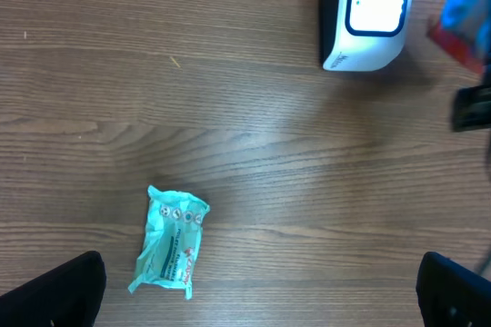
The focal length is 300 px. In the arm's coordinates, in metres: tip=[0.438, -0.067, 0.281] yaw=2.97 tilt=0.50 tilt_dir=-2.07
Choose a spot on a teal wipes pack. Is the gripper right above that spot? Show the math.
Teal wipes pack: at (177, 209)
Spot straight below the gripper: (216, 194)
Offset right in the image ≈ -0.047 m
Offset up in the image ≈ -0.016 m
Image right, in the arm's axes = (cos(yaw), sin(yaw)) = (cos(2.97), sin(2.97)) = (-0.985, 0.171)
Image up, in the arm's axes = (-sin(yaw), cos(yaw)) = (-0.171, -0.985)
Move = offset right × image right + offset up × image up = -0.047 × (-0.985, 0.171) + (-0.016) × (-0.171, -0.985) = (0.049, 0.008) m
Target = tip + move = (0.438, -0.067) + (0.049, 0.008) = (0.487, -0.059) m
Length of the move = √(0.049² + 0.008²) = 0.050 m
Lined up (within 0.02 m)? 0.050 ≥ 0.02, so no
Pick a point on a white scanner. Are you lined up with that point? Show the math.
White scanner: at (363, 24)
Spot straight below the gripper: (216, 194)
Offset right in the image ≈ 0.160 m
Offset up in the image ≈ 0.201 m
Image right, in the arm's axes = (cos(yaw), sin(yaw)) = (cos(2.97), sin(2.97)) = (-0.985, 0.171)
Image up, in the arm's axes = (-sin(yaw), cos(yaw)) = (-0.171, -0.985)
Move = offset right × image right + offset up × image up = 0.160 × (-0.985, 0.171) + 0.201 × (-0.171, -0.985) = (-0.192, -0.171) m
Target = tip + move = (0.438, -0.067) + (-0.192, -0.171) = (0.246, -0.238) m
Length of the move = √((-0.192)² + (-0.171)²) = 0.257 m
Lined up (within 0.02 m)? 0.257 ≥ 0.02, so no
